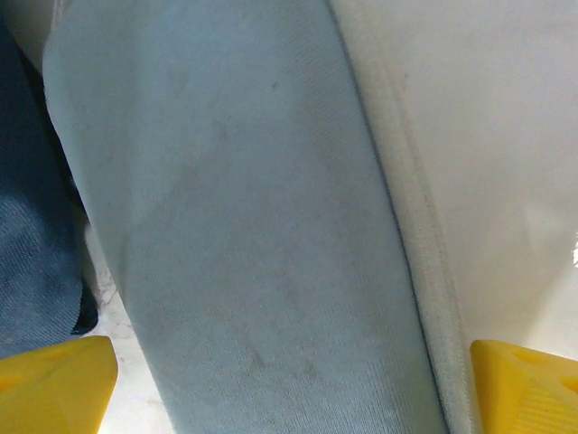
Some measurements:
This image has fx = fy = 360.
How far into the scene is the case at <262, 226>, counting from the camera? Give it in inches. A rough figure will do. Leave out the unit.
3
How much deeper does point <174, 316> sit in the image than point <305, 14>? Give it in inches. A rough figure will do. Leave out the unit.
1
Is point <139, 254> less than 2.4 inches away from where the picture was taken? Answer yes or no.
no
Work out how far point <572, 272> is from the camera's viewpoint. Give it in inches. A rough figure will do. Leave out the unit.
4
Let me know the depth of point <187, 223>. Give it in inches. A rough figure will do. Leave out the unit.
4
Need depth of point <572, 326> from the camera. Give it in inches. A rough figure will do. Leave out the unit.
4
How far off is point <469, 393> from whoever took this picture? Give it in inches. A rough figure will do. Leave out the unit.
3
